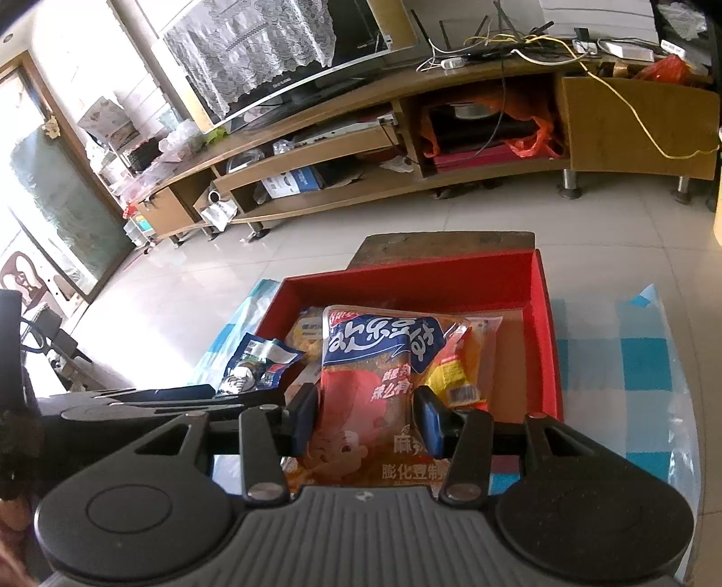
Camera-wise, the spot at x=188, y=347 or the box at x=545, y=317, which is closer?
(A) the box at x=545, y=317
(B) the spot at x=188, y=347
A
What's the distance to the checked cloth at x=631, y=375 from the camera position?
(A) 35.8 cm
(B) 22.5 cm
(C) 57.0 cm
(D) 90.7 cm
B
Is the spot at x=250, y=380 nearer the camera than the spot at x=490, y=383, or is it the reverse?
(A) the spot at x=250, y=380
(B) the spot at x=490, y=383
A
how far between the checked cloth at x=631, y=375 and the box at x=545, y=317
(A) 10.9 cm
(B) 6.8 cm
A
